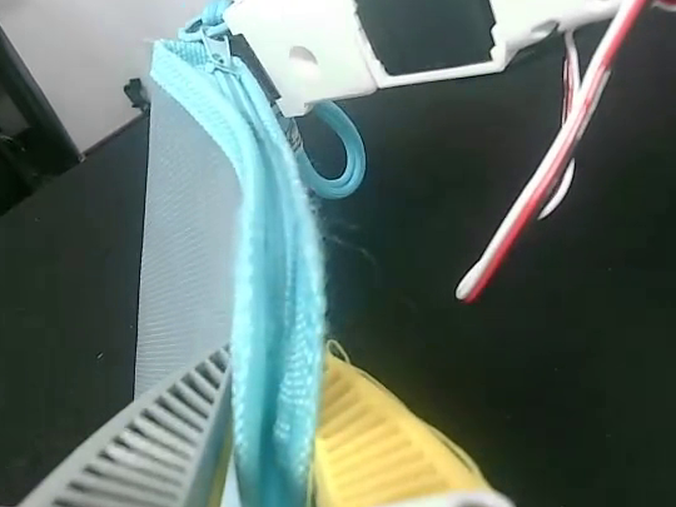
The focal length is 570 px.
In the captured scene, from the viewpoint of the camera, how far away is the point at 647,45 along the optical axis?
39.8 cm

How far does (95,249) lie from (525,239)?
0.918 ft

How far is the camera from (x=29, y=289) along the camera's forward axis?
0.378m

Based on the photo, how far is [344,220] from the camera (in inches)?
14.05

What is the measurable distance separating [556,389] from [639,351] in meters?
0.042

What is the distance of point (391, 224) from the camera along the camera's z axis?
34.8 centimetres

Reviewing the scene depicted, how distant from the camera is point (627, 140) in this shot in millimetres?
350

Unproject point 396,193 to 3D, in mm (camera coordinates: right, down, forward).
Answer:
(37, -38, 363)

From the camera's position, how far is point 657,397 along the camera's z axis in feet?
0.838

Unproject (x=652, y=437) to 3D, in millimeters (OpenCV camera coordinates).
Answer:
(131, 77, 246)

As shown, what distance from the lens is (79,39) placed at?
1.545m

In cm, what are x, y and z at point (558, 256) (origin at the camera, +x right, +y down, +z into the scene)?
(11.7, 0.1, 31.0)

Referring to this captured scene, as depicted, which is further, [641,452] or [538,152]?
[538,152]

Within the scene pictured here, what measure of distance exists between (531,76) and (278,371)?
359mm

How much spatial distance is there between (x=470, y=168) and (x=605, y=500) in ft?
0.656

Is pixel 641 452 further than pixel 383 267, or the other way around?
pixel 383 267

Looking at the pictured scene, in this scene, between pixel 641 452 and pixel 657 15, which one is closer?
pixel 641 452

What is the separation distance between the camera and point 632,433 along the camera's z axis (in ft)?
0.816

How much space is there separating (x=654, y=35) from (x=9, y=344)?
0.477 metres

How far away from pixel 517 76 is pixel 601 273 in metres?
0.174

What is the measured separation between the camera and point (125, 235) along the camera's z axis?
39.1 cm
